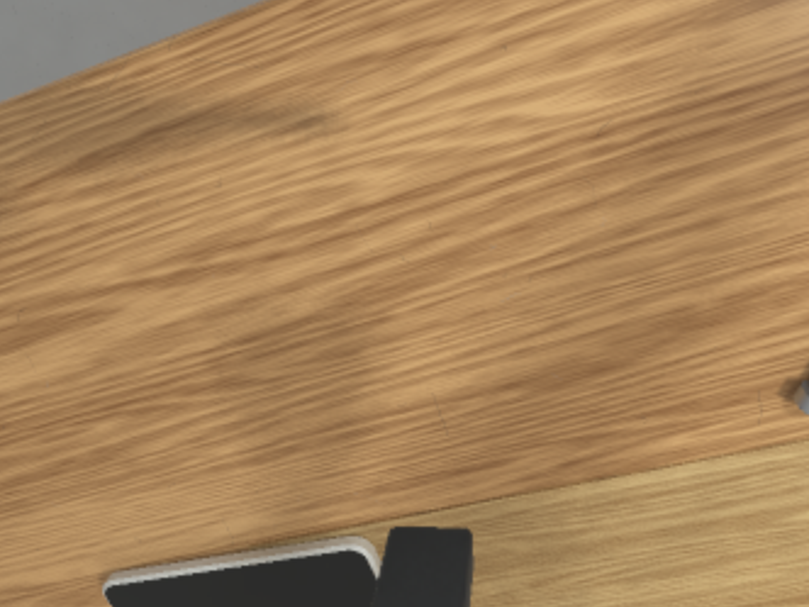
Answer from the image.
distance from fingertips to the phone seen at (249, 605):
361 millimetres
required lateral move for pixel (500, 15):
Left
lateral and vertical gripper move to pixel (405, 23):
Left: 63 millimetres, up: 30 millimetres
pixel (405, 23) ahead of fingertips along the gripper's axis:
207 millimetres
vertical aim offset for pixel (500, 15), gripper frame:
Up: 32 millimetres
